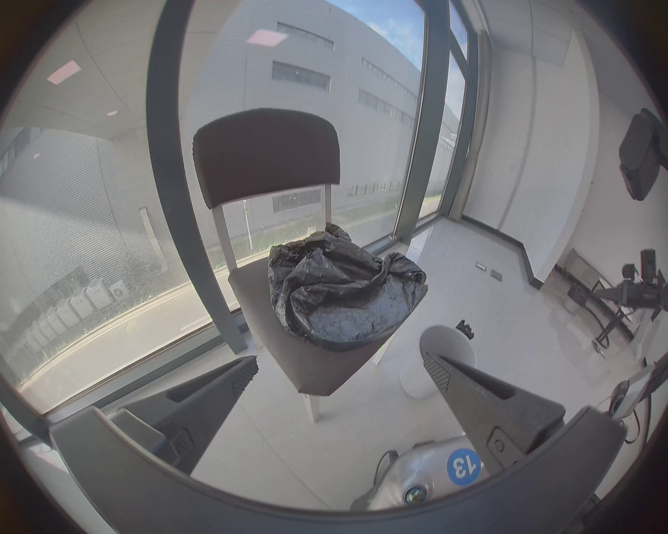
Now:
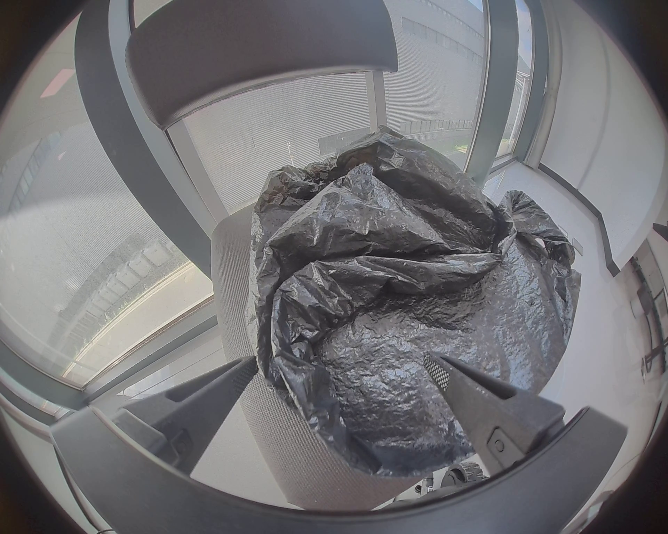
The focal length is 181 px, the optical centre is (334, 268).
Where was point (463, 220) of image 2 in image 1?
[362, 270]
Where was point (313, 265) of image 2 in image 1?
[302, 287]
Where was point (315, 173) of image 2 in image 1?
[292, 247]
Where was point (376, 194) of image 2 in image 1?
[323, 262]
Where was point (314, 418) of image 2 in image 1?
[310, 330]
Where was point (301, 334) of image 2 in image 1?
[300, 310]
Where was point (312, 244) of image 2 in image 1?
[302, 280]
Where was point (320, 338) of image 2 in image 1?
[307, 313]
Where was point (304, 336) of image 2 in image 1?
[302, 311]
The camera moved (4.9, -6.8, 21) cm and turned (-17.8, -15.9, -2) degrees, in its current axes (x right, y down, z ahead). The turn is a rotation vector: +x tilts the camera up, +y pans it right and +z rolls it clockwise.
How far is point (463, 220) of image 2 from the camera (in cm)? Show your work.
Match in image 1: (362, 270)
Lens distortion: too large to triangulate
Estimated depth ≈ 14.7 cm
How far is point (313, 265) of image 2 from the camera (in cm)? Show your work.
Match in image 1: (302, 287)
Lens distortion: small
Without the rotation = (302, 287) rotated by (17.8, 15.9, 2) degrees = (353, 230)
Disparity in x = 353 − 313 = 40 px
Pixels from centre = 353 − 334 = 19 px
Depth = (focal length × move right − pixels from centre × move ahead) ÷ disparity = (181 × 4.9 − 19 × 21) ÷ 40 = (886.9 − 399) ÷ 40 = 487.9 ÷ 40 = 12.2 cm
